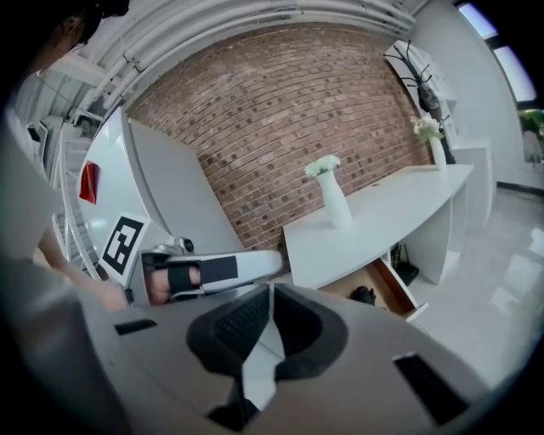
> How far is the spot at pixel [215, 250] from me, looking through this camera?
56.3 cm
